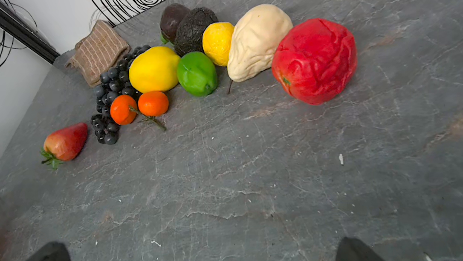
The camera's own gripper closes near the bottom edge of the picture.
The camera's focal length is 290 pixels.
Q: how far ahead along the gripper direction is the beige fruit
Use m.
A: About 0.245 metres, forward only.
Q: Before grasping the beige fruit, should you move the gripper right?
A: Yes
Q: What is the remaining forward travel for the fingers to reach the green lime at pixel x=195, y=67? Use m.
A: Around 0.276 metres to go.
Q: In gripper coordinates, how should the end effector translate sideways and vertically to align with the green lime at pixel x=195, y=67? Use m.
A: The gripper should go 0.004 metres left and 0.053 metres down.
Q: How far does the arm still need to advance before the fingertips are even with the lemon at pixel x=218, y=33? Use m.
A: Looks like 0.297 metres.
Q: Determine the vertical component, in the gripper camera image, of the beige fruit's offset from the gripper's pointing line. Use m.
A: Just 0.005 metres up.
